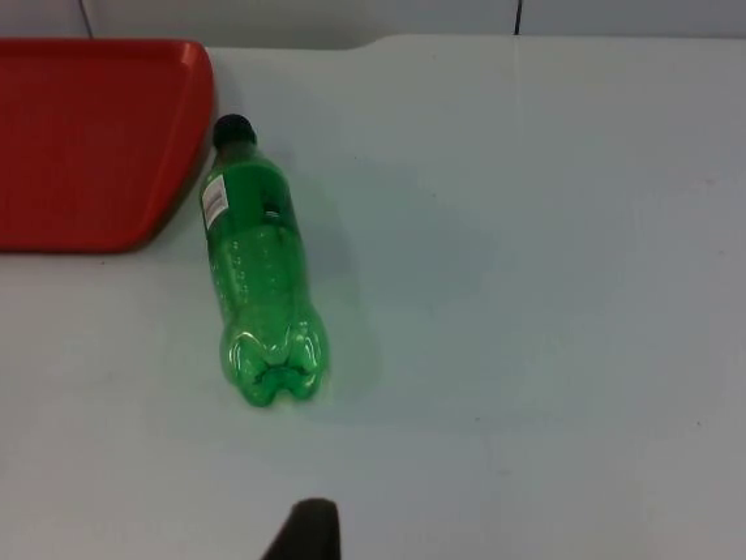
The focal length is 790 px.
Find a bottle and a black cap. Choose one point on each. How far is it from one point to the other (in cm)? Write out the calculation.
Bottle: at (273, 349), depth: about 44.7 cm
Black cap: at (232, 127), depth: about 58.0 cm
Difference across the image: about 16.6 cm
Depth difference = 58.0 - 44.7 = 13.3 cm
Total distance = sqrt(difference across the image^2 + depth difference^2) = sqrt(16.6^2 + 13.3^2) = 21.3 cm
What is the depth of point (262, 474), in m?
0.446
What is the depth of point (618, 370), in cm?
49.0
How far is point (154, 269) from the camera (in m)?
0.549
